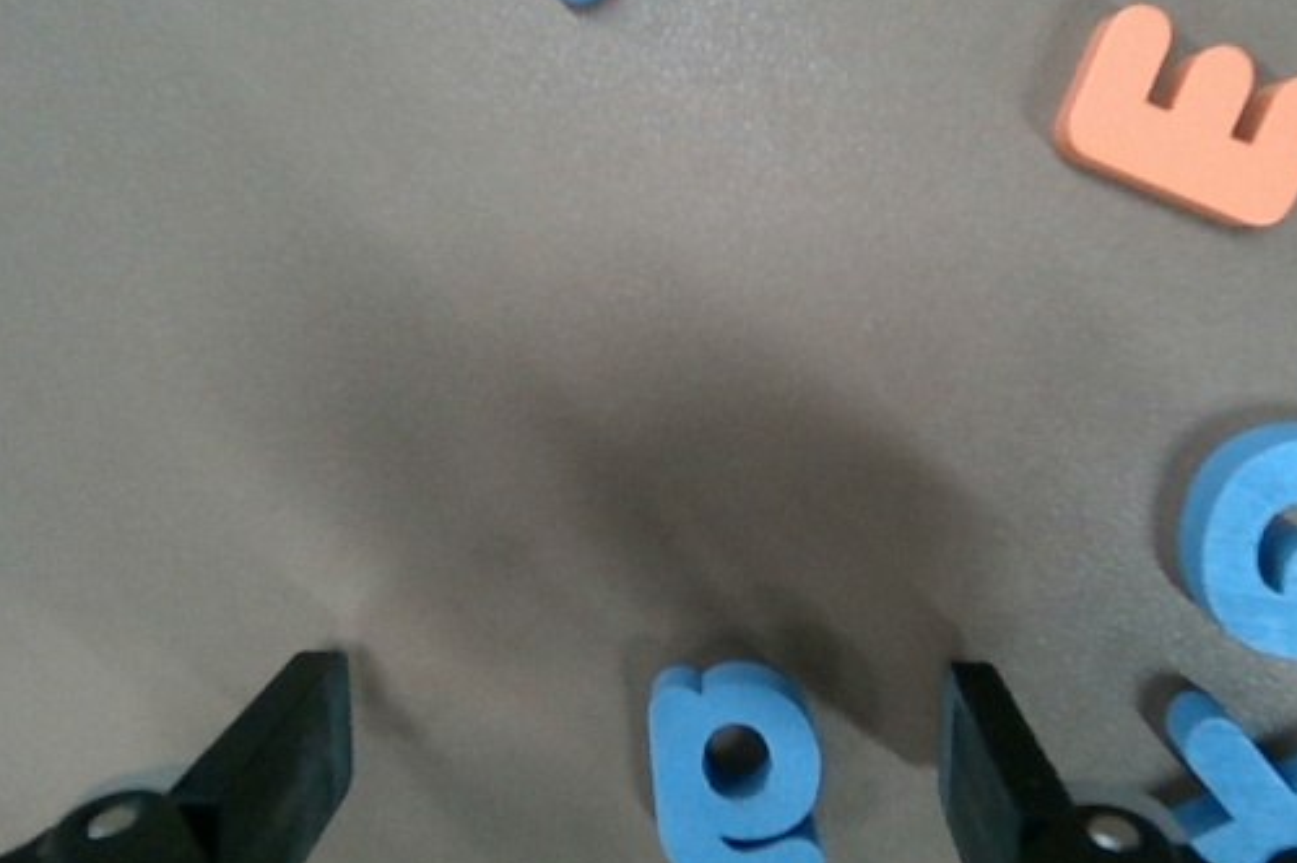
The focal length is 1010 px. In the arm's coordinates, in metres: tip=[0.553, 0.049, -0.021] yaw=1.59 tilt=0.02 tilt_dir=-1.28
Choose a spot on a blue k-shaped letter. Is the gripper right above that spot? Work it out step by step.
Blue k-shaped letter: pixel (1274, 783)
Spot straight below the gripper: (646, 709)
Offset right in the picture ≈ 0.090 m
Offset up in the picture ≈ -0.001 m
Picture right, in the arm's axes = (cos(yaw), sin(yaw)) = (cos(1.59), sin(1.59)) = (-0.019, 1.000)
Picture up, in the arm's axes = (-sin(yaw), cos(yaw)) = (-1.000, -0.019)
Move = offset right · picture right + offset up · picture up = 0.090 · (-0.019, 1.000) + (-0.001) · (-1.000, -0.019) = (-0.001, 0.090) m
Target = tip + move = (0.553, 0.049) + (-0.001, 0.090) = (0.552, 0.139) m
Length of the move = √((-0.001)² + 0.090²) = 0.090 m
Lined up (within 0.02 m)? 0.090 ≥ 0.02, so no
